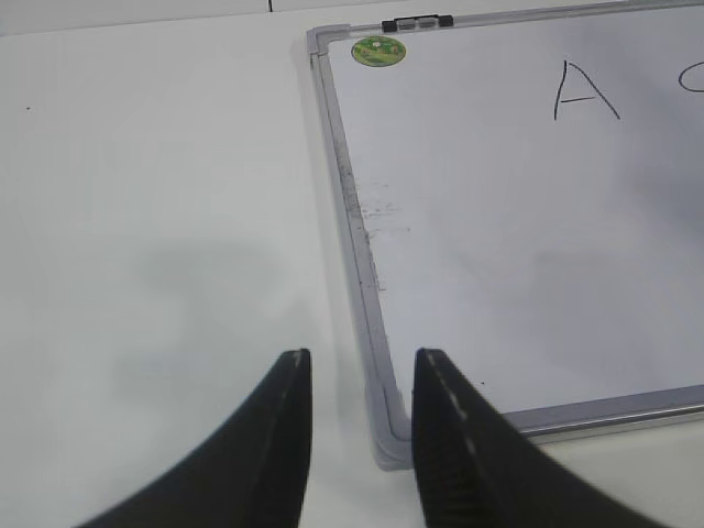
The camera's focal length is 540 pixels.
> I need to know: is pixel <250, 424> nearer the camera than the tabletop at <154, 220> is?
yes
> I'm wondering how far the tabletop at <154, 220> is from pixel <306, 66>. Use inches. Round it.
approximately 9 in
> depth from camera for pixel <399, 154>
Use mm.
approximately 451 mm
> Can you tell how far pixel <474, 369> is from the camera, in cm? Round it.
approximately 33 cm
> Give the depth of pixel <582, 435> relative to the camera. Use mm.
approximately 306 mm
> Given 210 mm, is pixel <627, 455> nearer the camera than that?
no
